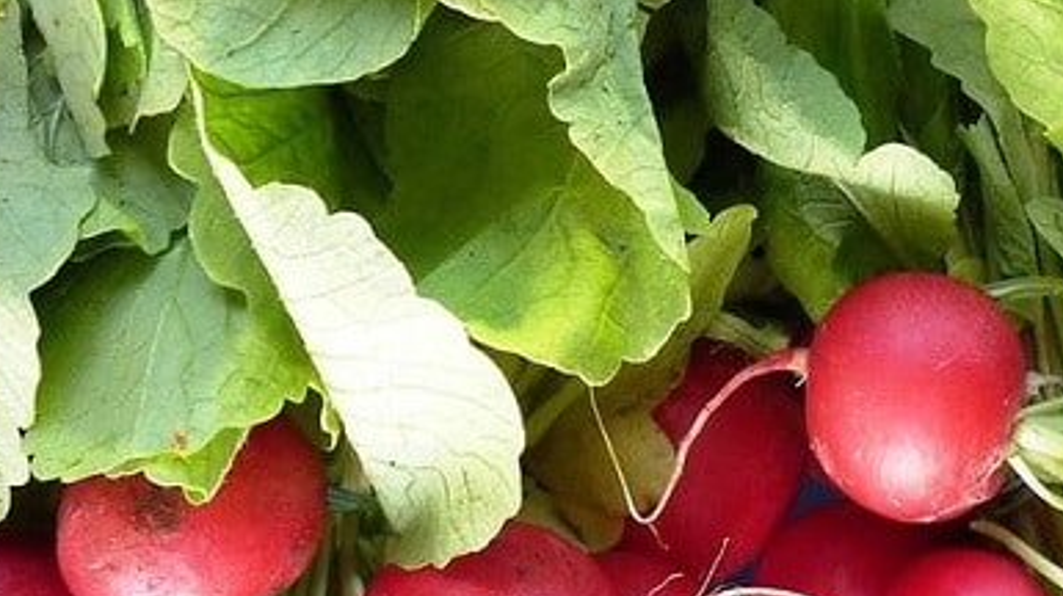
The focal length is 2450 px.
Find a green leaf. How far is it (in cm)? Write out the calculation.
Pixel: (390, 373)
Edges: (208, 142), (495, 533)
Apparent size = sqrt((495 - 208)**2 + (533 - 142)**2) = 485 px
Actual size ~ 4.7 cm
Distance = focal length * actual size / apparent size = 2450 * 4.7 / 485 = 23.7 cm
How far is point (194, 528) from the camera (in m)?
0.248
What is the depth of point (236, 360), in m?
0.238
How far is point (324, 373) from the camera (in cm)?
23.9
